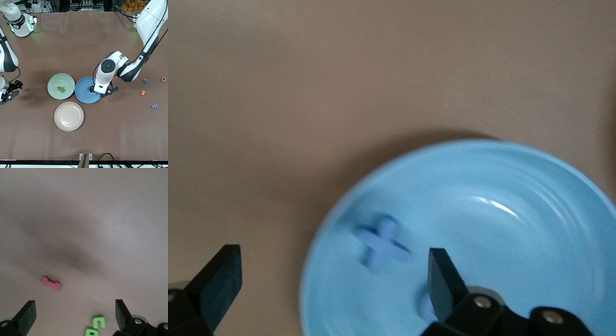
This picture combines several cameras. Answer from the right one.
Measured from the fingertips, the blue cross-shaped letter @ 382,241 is 1.9in away.
